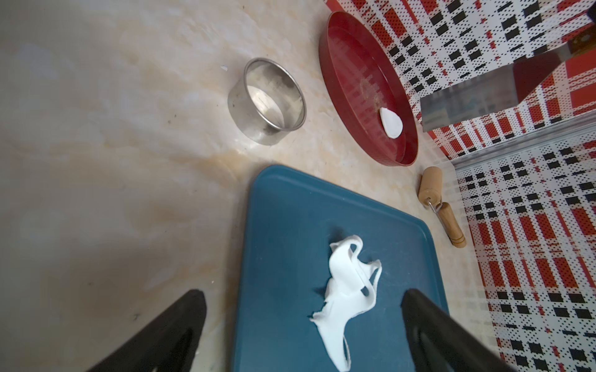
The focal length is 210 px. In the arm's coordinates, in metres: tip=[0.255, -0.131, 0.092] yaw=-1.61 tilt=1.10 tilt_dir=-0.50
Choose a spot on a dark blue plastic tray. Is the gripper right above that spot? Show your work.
Dark blue plastic tray: pixel (305, 213)
Spot straight below the gripper: (228, 298)
Offset right in the picture ≈ 0.067 m
Offset up in the picture ≈ 0.071 m
Picture right, in the arm's axes = (cos(yaw), sin(yaw)) = (cos(-1.61), sin(-1.61)) = (-0.039, -0.999)
Picture up, in the arm's axes = (-sin(yaw), cos(yaw)) = (0.999, -0.039)
Move = offset right × picture right + offset up × picture up = 0.067 × (-0.039, -0.999) + 0.071 × (0.999, -0.039) = (0.068, -0.070) m
Goal = tip + move = (0.255, -0.131) + (0.068, -0.070) = (0.323, -0.201) m
Length of the move = √(0.068² + (-0.070)²) = 0.098 m
Lined up (within 0.02 m)? 0.098 ≥ 0.02, so no
